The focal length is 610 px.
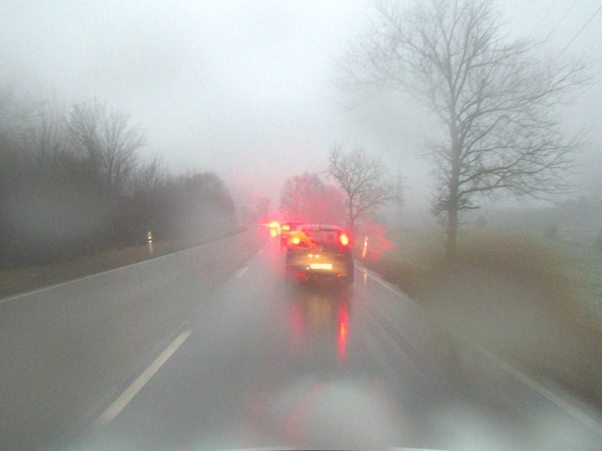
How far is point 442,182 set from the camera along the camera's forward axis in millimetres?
27418

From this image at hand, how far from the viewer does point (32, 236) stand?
24212 mm

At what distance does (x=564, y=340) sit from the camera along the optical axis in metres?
7.95

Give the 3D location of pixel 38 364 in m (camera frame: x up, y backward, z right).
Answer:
(-1.42, -6.56, -2.81)

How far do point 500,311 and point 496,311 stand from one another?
0.07m

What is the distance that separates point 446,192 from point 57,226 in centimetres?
1656

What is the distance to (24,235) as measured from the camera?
24.0 m

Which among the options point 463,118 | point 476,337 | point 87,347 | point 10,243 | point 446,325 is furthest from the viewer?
point 463,118

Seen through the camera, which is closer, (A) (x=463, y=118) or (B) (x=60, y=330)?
(B) (x=60, y=330)

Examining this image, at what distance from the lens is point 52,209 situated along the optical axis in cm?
2466

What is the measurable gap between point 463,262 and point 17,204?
59.9 feet

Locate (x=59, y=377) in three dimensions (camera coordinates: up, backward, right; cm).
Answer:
(-143, -606, -239)

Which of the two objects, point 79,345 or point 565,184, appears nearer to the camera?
point 79,345

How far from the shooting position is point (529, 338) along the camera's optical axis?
8.14m

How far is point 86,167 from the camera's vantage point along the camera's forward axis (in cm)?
3351

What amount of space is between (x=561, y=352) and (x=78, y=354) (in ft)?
18.2

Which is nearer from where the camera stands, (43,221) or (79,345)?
(79,345)

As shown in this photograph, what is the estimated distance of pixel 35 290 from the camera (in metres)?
12.9

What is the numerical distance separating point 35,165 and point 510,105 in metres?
20.6

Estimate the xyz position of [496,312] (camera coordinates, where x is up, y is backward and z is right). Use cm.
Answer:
(-130, -945, 305)

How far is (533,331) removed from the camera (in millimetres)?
8280

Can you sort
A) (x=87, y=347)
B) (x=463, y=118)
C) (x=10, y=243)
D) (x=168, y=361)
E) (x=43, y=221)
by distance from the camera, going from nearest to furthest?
(x=168, y=361), (x=87, y=347), (x=10, y=243), (x=43, y=221), (x=463, y=118)

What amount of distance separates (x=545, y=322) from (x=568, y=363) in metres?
2.04
